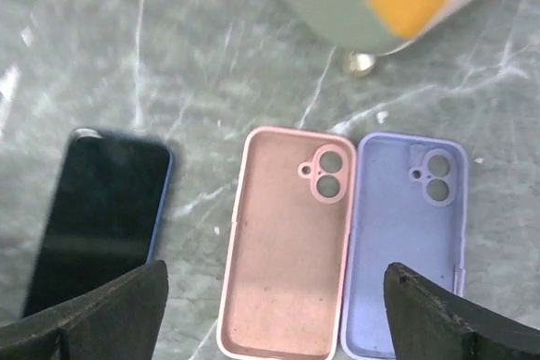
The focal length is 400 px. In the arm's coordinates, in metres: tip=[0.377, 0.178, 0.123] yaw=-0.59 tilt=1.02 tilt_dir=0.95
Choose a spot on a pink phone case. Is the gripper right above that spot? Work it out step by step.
Pink phone case: pixel (279, 314)
Where the gripper would land: (275, 275)
Error right in the picture: about 0.003 m
Error up in the picture: about -0.026 m
Picture right, in the arm's axes = (cos(yaw), sin(yaw)) = (cos(-0.59), sin(-0.59)) = (0.831, -0.556)
Picture up, in the arm's axes = (-sin(yaw), cos(yaw)) = (0.556, 0.831)
Move = error right * picture right + error up * picture up = 0.003 * (0.831, -0.556) + (-0.026) * (0.556, 0.831) = (-0.012, -0.023) m
Target = tip + move = (0.377, 0.178) + (-0.012, -0.023) = (0.365, 0.155) m
Distance to move = sqrt((-0.012)^2 + (-0.023)^2) = 0.026 m
Lined up (within 0.02 m)? 0.026 >= 0.02, so no
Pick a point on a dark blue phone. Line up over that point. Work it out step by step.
Dark blue phone: pixel (116, 170)
Where the gripper would land: (275, 275)
Error right in the picture: about -0.106 m
Error up in the picture: about 0.068 m
Picture right, in the arm's axes = (cos(yaw), sin(yaw)) = (cos(-0.59), sin(-0.59)) = (0.831, -0.556)
Picture up, in the arm's axes = (-sin(yaw), cos(yaw)) = (0.556, 0.831)
Move = error right * picture right + error up * picture up = -0.106 * (0.831, -0.556) + 0.068 * (0.556, 0.831) = (-0.050, 0.115) m
Target = tip + move = (0.377, 0.178) + (-0.050, 0.115) = (0.327, 0.293) m
Distance to move = sqrt((-0.050)^2 + 0.115^2) = 0.125 m
Lined up already (within 0.02 m)? 0.125 >= 0.02, so no
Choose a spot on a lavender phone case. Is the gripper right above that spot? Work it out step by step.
Lavender phone case: pixel (407, 224)
Where the gripper would land: (275, 275)
Error right in the picture: about 0.090 m
Error up in the picture: about 0.033 m
Picture right, in the arm's axes = (cos(yaw), sin(yaw)) = (cos(-0.59), sin(-0.59)) = (0.831, -0.556)
Picture up, in the arm's axes = (-sin(yaw), cos(yaw)) = (0.556, 0.831)
Move = error right * picture right + error up * picture up = 0.090 * (0.831, -0.556) + 0.033 * (0.556, 0.831) = (0.093, -0.023) m
Target = tip + move = (0.377, 0.178) + (0.093, -0.023) = (0.470, 0.155) m
Distance to move = sqrt(0.093^2 + (-0.023)^2) = 0.096 m
Lined up (within 0.02 m)? 0.096 >= 0.02, so no
